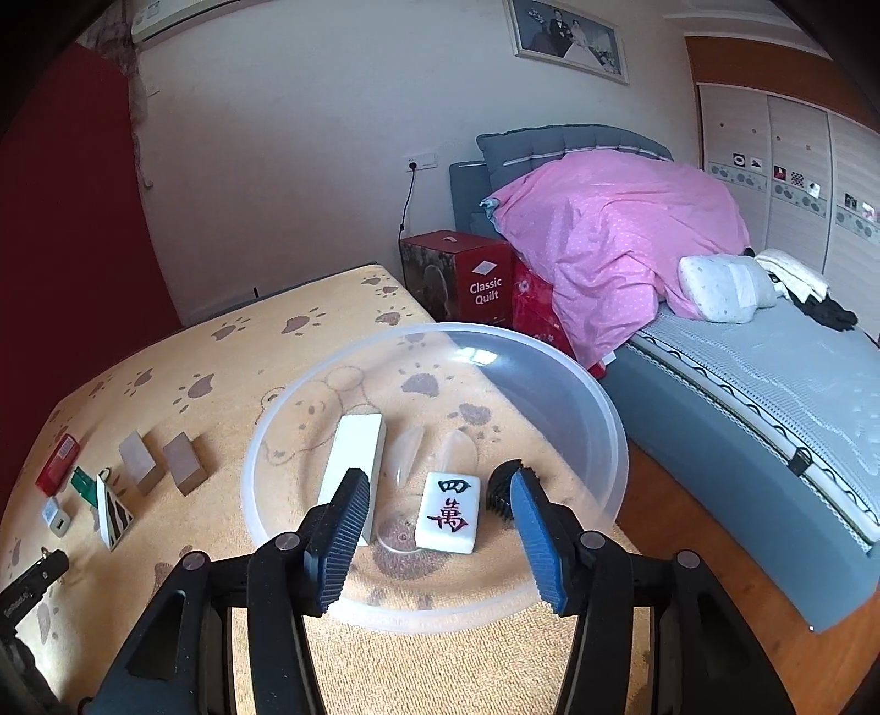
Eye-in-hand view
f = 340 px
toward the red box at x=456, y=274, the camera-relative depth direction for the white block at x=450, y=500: farther
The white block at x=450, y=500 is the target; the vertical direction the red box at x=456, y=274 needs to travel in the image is down.
